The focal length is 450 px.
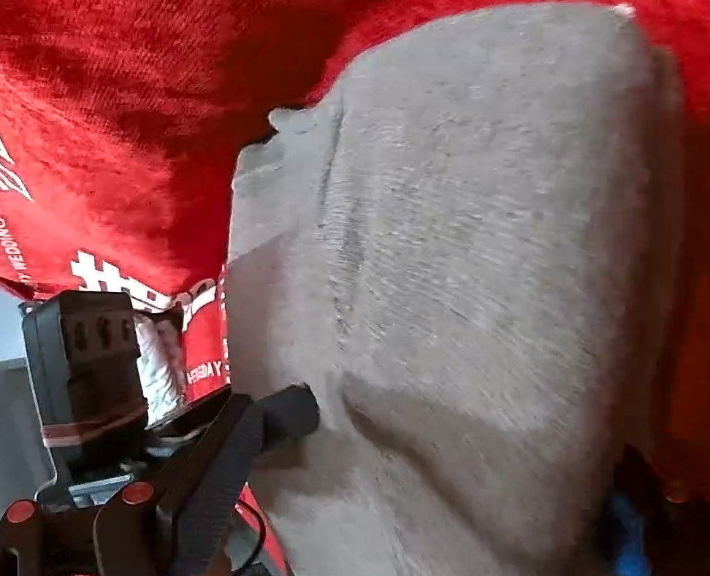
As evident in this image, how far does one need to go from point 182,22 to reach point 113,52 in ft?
0.121

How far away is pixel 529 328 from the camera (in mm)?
76

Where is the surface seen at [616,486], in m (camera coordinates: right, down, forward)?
(0.052, 0.041, 0.075)

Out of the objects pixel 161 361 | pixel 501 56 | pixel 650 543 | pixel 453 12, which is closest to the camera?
pixel 650 543

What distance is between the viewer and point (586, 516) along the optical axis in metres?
0.071

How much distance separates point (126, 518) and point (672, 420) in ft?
0.414

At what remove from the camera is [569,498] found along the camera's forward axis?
0.232 ft

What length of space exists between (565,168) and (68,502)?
26.6 cm

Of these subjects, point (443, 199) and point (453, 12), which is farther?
point (453, 12)

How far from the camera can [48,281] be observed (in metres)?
0.761

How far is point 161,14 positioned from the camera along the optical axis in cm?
14.6

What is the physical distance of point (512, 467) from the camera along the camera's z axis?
7.7 centimetres

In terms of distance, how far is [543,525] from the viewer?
72mm

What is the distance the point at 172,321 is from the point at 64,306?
34.34 inches

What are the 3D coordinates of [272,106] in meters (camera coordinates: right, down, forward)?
(-0.049, -0.103, 0.240)

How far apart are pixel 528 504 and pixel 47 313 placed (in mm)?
221

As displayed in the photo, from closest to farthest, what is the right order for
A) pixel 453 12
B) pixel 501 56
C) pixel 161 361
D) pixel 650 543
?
pixel 650 543
pixel 501 56
pixel 453 12
pixel 161 361

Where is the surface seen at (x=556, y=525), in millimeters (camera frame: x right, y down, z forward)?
(37, 46, 71)

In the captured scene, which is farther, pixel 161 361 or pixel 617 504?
pixel 161 361

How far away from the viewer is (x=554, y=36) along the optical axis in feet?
0.238

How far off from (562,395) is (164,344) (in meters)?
1.019

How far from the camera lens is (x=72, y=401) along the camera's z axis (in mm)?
187
